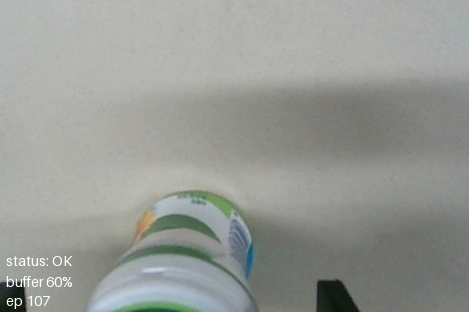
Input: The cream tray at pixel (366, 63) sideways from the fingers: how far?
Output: 7.4 centimetres right
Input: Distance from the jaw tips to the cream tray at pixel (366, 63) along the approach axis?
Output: approx. 5.2 centimetres
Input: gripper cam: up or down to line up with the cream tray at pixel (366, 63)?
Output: up
